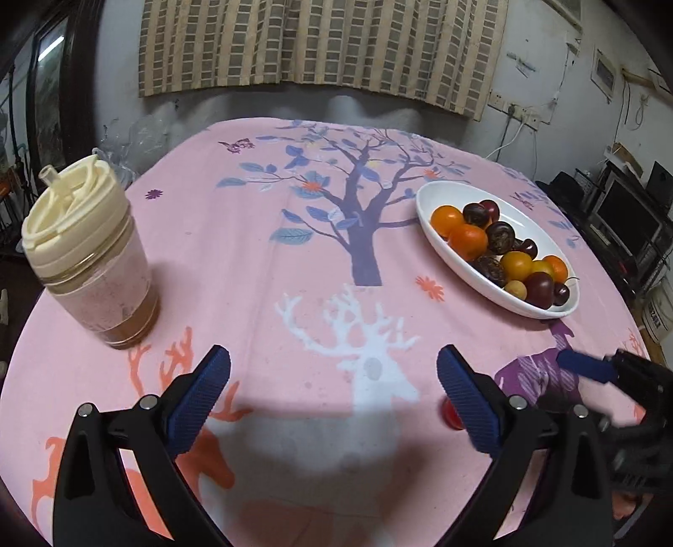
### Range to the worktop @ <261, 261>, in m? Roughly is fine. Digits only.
0.22

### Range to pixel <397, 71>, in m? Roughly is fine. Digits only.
0.71

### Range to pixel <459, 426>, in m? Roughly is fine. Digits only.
0.14

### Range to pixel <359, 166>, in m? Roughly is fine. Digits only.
0.39

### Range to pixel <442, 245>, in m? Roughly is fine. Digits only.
0.22

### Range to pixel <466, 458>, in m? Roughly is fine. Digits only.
0.13

